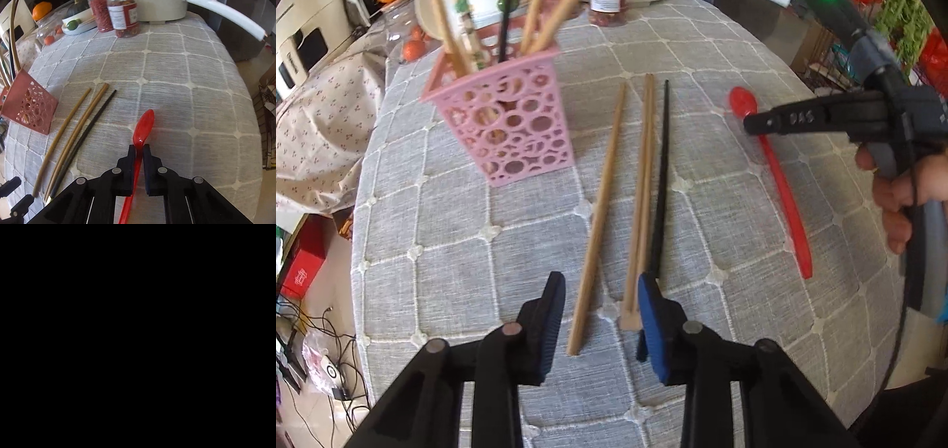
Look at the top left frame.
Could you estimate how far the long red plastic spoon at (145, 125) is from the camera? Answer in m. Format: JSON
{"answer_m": 0.123}
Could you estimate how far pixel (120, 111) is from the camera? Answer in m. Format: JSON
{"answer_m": 0.152}
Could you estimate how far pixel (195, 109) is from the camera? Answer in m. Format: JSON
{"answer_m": 0.140}
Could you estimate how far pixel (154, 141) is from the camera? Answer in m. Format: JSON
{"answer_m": 0.131}
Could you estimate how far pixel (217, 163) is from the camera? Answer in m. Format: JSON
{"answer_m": 0.107}
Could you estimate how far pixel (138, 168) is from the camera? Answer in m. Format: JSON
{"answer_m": 0.113}
